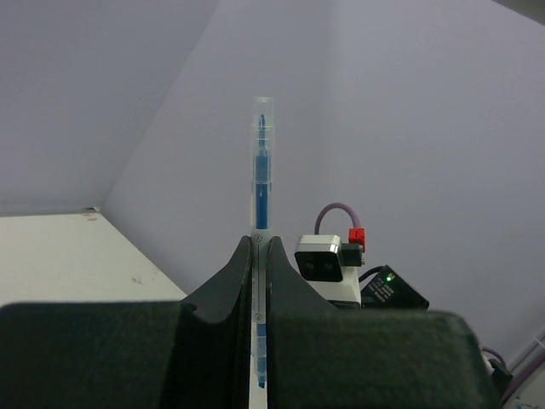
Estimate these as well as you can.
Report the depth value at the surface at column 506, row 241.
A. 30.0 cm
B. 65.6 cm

B

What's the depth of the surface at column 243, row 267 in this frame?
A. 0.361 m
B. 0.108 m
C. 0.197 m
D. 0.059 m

B

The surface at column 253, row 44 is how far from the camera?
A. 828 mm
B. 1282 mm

A

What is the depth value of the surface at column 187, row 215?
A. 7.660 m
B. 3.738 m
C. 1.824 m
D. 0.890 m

D

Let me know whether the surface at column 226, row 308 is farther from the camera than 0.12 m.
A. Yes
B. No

B

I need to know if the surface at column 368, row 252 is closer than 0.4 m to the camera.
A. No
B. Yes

A

